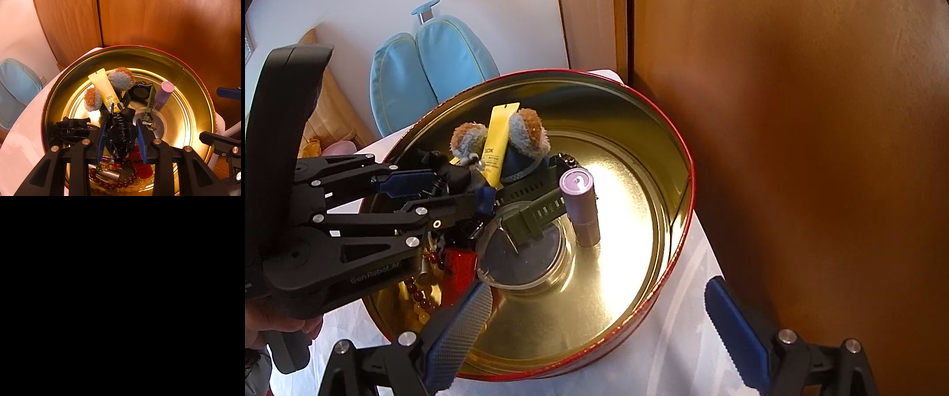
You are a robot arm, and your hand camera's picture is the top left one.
> Quick sanity check: the purple bottle at (163, 94) more than 6 cm out from the camera?
yes
> What's the 3D distance the yellow tube at (105, 88) to the olive watch at (149, 103)? Round it.
Just about 7 cm.
> How far into the scene is point (91, 87), counting from the camera? Round it.
Point (91, 87) sits about 22 cm away.
> depth of the olive watch at (149, 103)
Round it.
Approximately 16 cm.
> Depth to the yellow tube at (105, 88), please. Round it.
About 15 cm.
> dist the tin at (199, 94) to the purple bottle at (163, 94)? Round it.
Around 8 cm, point to point.
> How far is point (136, 71) to point (59, 110)? Round it.
That's roughly 19 cm.
